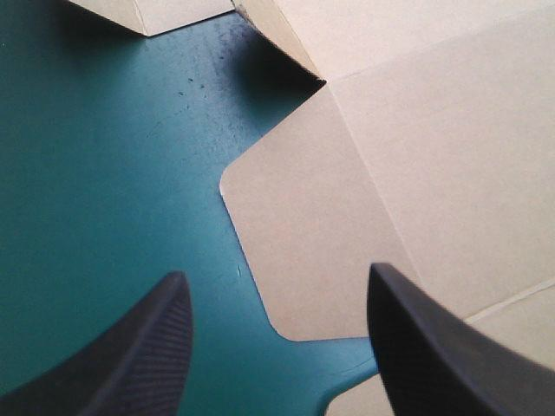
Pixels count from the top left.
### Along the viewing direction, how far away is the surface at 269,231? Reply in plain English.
Measured from the camera, the surface at 269,231 is 0.285 meters away.

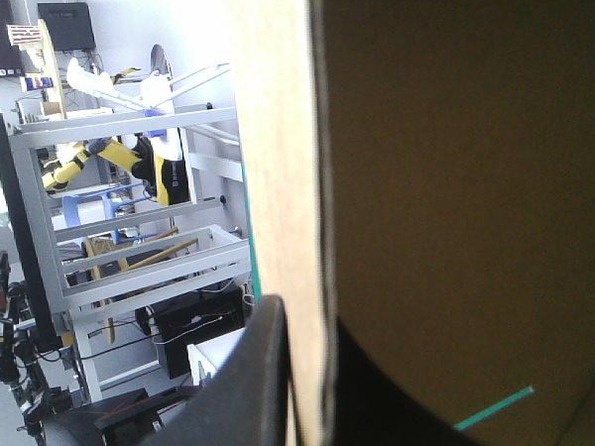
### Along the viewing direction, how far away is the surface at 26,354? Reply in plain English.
Measured from the camera, the surface at 26,354 is 2.190 meters away.

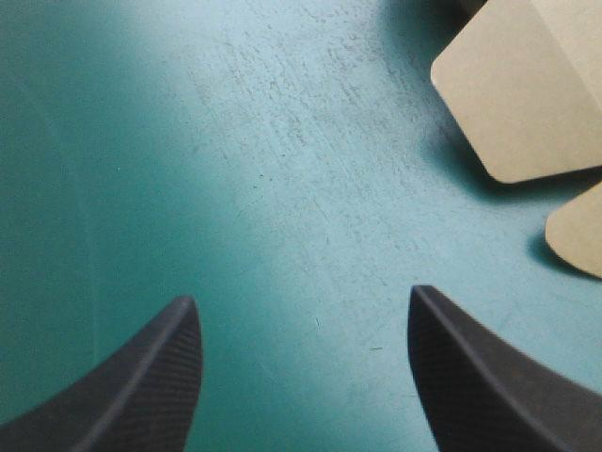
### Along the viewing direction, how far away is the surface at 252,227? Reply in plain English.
Measured from the camera, the surface at 252,227 is 0.425 meters away.

